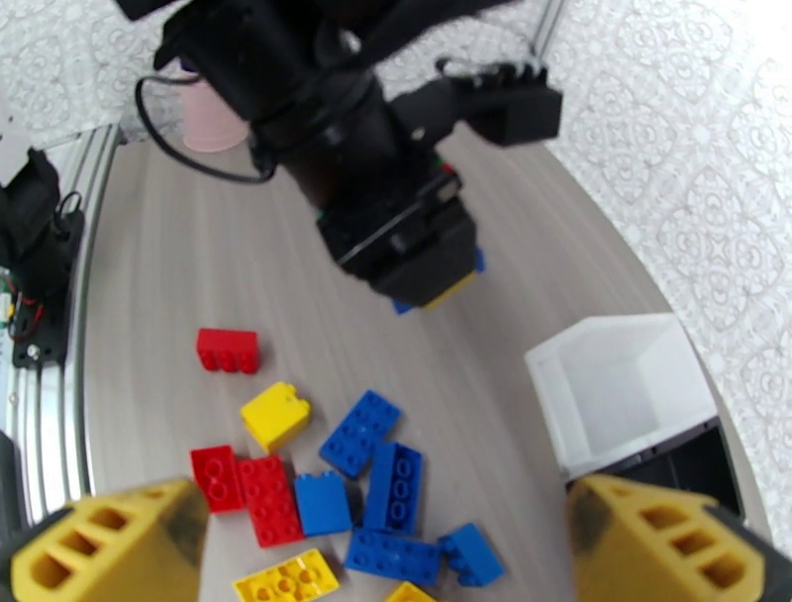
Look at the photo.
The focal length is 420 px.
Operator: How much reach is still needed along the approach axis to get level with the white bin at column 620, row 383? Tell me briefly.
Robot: Something like 247 millimetres.
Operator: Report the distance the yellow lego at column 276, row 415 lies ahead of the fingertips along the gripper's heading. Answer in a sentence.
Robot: It's 149 millimetres.
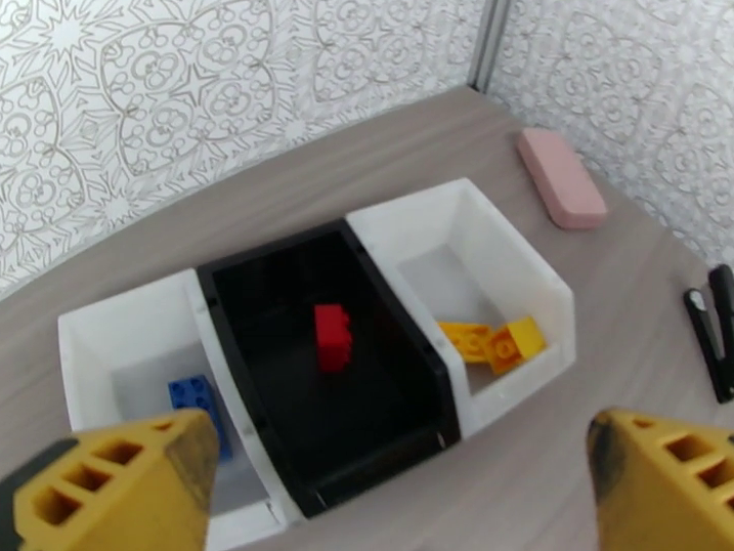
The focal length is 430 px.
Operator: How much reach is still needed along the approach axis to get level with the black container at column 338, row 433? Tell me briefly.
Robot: Something like 127 millimetres.
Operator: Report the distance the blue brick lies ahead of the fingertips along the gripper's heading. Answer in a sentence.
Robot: It's 128 millimetres.
